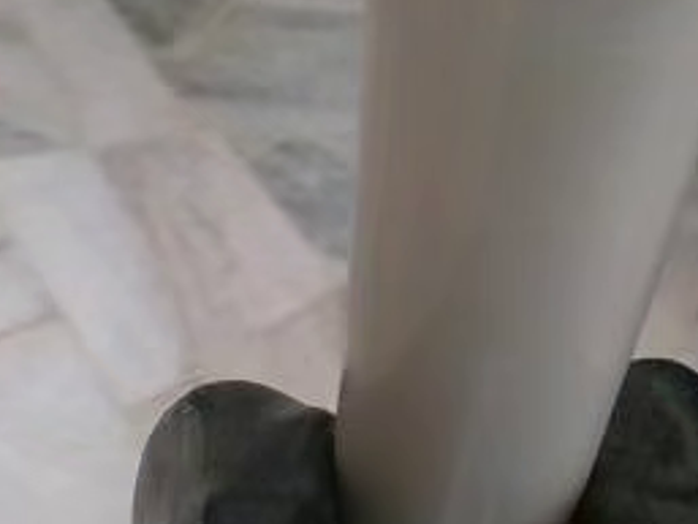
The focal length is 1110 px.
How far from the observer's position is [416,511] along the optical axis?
8.0 cm

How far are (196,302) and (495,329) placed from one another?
110.3 cm

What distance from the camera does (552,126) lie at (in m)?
0.063

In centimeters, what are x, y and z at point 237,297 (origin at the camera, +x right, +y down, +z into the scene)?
(-11.7, 3.9, 118.1)

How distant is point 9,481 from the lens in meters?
0.943

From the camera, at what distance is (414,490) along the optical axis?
0.260 feet

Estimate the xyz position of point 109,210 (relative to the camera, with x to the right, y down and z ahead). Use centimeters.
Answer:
(-26.0, -5.4, 122.2)

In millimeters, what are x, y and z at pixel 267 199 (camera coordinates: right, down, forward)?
(-94, -71, 1311)

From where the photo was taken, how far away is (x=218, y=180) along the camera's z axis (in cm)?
131.3

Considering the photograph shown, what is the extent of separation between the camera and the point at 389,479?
0.080m

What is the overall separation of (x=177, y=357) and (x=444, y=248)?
3.435 ft

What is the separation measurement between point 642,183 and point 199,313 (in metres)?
1.097

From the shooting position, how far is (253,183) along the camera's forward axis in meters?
1.327

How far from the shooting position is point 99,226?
1.199 meters

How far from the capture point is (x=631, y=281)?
0.071 m
